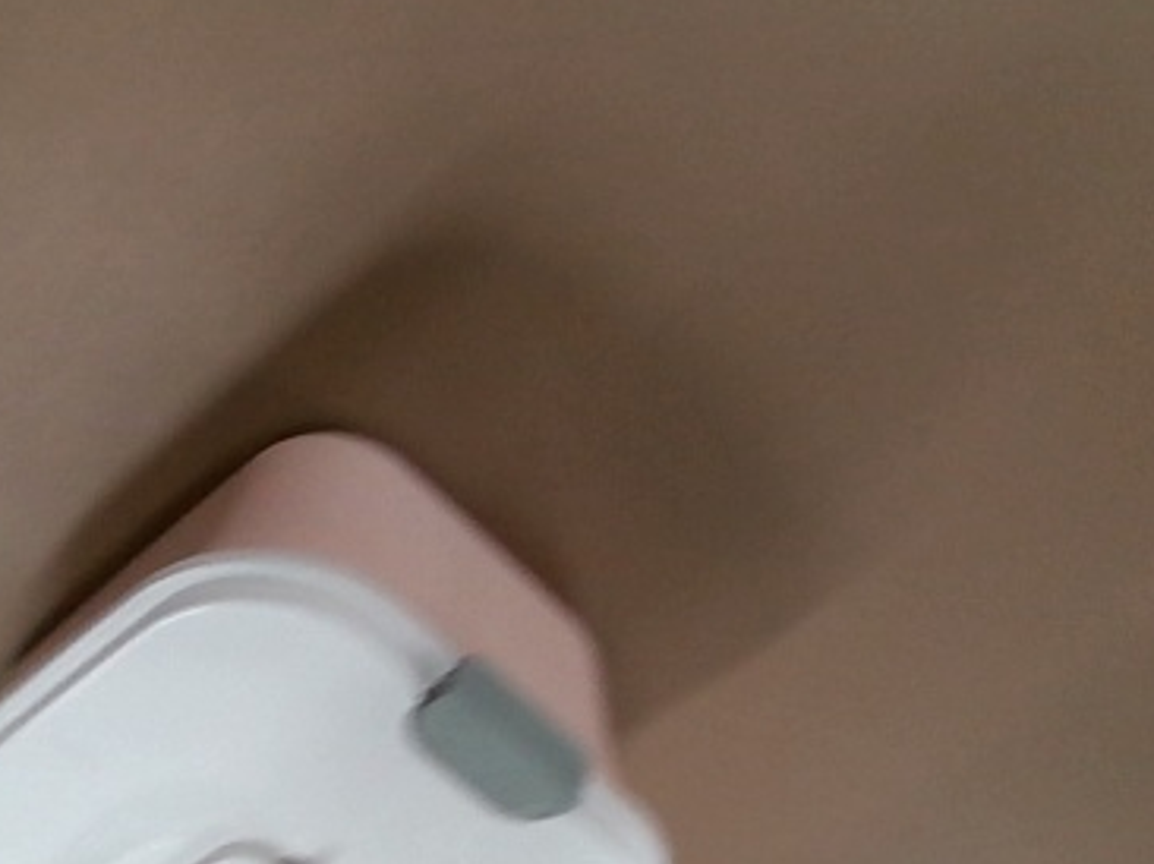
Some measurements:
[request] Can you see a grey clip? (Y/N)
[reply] Y
